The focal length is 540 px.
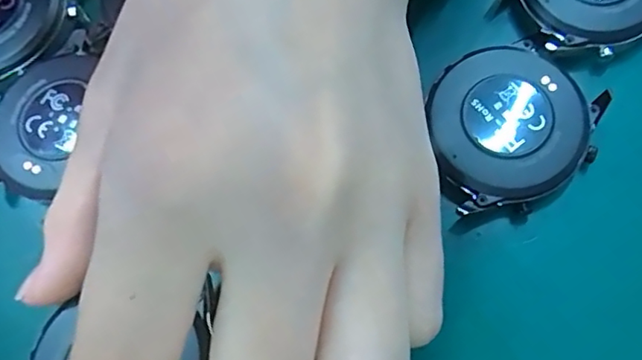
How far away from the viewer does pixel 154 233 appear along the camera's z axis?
91 mm

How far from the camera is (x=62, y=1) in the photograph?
17.8 cm

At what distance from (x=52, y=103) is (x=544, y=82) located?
0.453 ft

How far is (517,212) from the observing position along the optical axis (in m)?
0.14

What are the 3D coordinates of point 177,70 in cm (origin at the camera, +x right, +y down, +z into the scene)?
(-2.4, -1.9, 9.6)

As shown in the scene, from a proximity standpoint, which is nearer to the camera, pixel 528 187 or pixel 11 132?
pixel 528 187

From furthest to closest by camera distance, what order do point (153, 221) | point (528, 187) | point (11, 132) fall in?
point (11, 132) > point (528, 187) > point (153, 221)

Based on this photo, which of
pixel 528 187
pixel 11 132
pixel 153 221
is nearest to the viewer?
pixel 153 221

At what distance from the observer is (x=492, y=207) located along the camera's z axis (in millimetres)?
138

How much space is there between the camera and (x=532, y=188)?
0.14m

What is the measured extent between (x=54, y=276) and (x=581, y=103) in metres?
0.14

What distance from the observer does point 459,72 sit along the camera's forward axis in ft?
0.48

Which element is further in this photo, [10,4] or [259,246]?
[10,4]

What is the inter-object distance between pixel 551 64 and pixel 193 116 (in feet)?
0.34

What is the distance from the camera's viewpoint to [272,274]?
9.7cm

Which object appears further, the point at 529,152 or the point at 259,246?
the point at 529,152

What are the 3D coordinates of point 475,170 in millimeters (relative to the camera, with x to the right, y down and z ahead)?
(41, -2, 139)

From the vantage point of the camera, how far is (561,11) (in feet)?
0.48

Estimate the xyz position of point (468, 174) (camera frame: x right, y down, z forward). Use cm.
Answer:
(3.9, -0.1, 13.9)

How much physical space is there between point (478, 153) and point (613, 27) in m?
0.06

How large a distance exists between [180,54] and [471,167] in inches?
3.08

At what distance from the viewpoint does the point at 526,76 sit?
0.471ft
